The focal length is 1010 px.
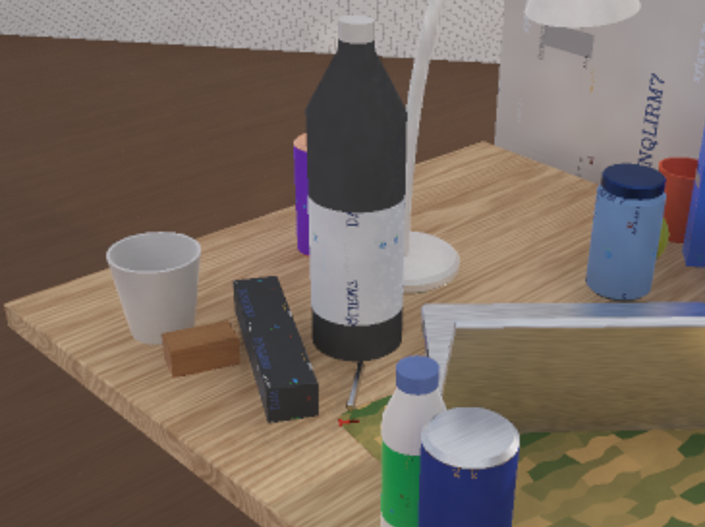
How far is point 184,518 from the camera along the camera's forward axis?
166.0 cm

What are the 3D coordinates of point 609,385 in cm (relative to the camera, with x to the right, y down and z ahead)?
(20.3, 9.6, 77.3)

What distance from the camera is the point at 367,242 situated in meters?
0.90

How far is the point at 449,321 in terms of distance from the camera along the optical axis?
1001 millimetres

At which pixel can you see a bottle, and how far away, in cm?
[356, 201], 88.4 cm

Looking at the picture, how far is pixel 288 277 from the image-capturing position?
1111mm

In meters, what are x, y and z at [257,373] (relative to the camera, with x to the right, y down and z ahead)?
(-0.082, 0.098, 0.905)

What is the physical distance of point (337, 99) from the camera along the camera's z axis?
85.7 cm

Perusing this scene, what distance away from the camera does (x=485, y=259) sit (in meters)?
1.15

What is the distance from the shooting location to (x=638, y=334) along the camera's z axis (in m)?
0.70

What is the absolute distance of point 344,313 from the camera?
938 millimetres

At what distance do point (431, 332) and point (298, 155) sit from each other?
25.4 cm
